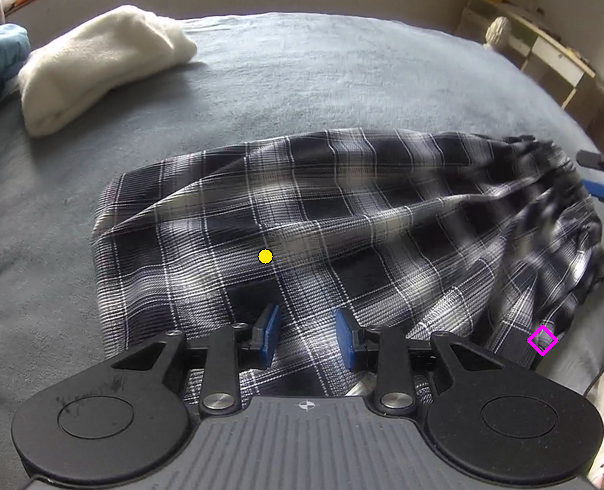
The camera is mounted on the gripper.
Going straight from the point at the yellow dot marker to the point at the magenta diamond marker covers 20.7 cm.
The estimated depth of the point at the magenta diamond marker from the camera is 15.8 cm.
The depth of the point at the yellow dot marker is 17.1 cm.
